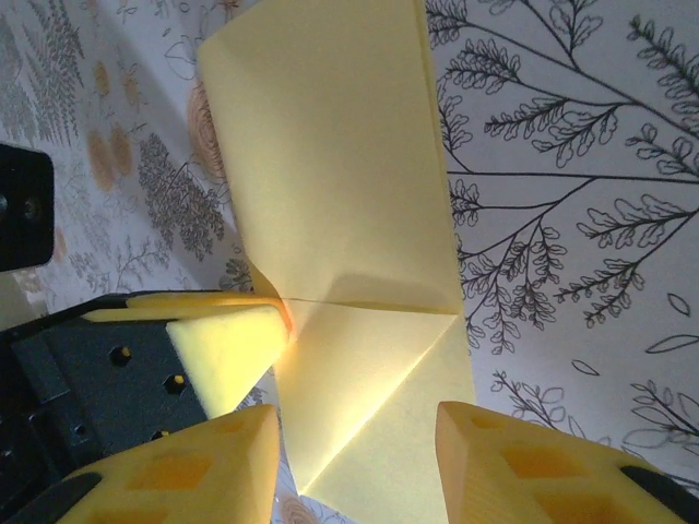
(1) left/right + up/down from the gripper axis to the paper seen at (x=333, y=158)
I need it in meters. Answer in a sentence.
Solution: The sideways and vertical offset from the gripper's axis to the paper seen at (x=333, y=158) is 0.007 metres left and 0.045 metres up.
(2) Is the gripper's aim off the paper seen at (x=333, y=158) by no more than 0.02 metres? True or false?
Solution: false
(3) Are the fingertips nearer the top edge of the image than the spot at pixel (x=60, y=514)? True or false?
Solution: True.
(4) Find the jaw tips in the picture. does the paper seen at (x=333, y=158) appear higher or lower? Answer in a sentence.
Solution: In the picture, the paper seen at (x=333, y=158) appears higher than the jaw tips.
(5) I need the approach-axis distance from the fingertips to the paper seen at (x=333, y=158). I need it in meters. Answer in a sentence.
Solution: Along the tool axis, the paper seen at (x=333, y=158) sits beyond the tool tip by 0.063 metres.
